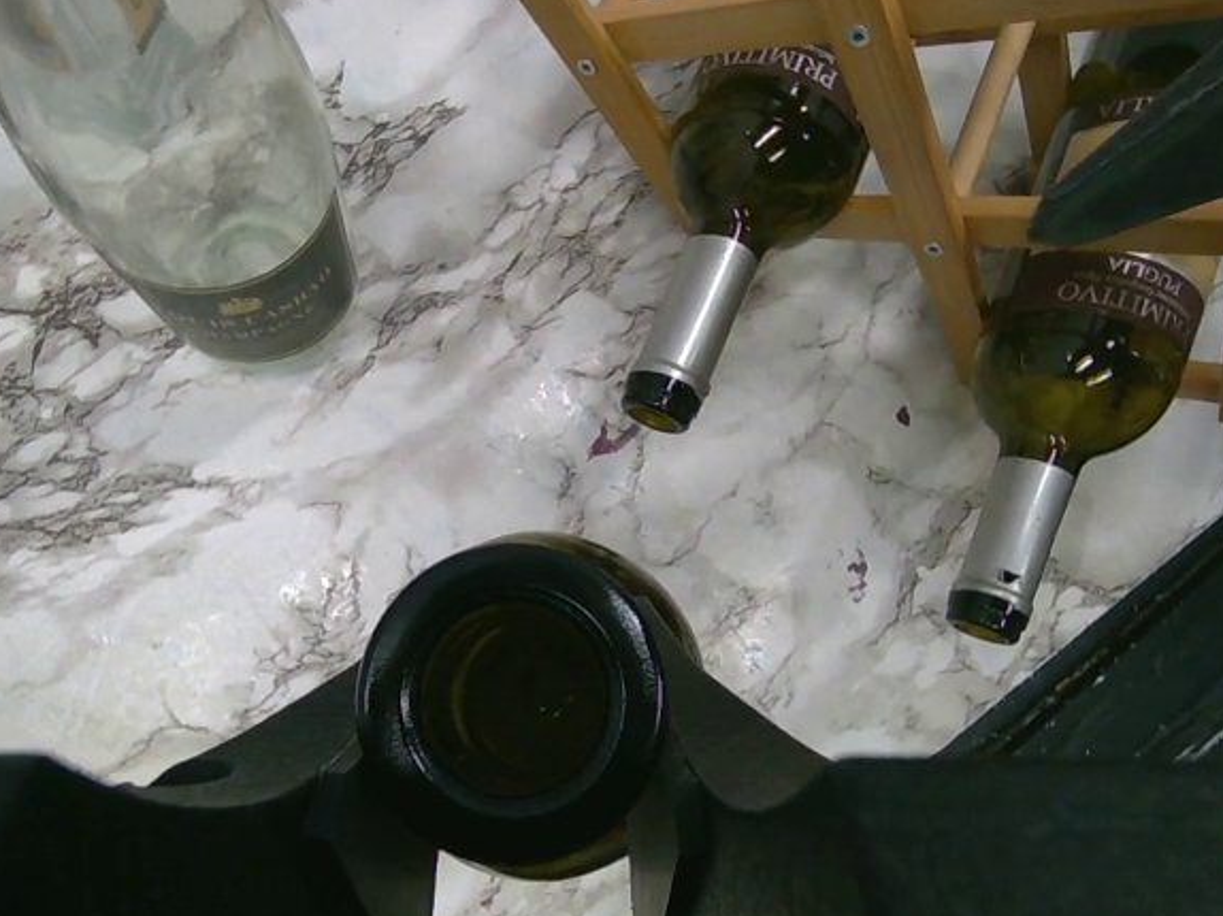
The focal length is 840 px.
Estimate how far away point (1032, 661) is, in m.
0.407
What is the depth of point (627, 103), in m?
0.321
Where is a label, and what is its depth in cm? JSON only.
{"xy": [267, 318], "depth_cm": 29.2}
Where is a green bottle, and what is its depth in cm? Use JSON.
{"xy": [1083, 352], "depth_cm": 30.8}
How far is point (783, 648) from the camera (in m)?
0.387
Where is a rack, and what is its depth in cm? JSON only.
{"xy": [932, 211], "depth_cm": 30.3}
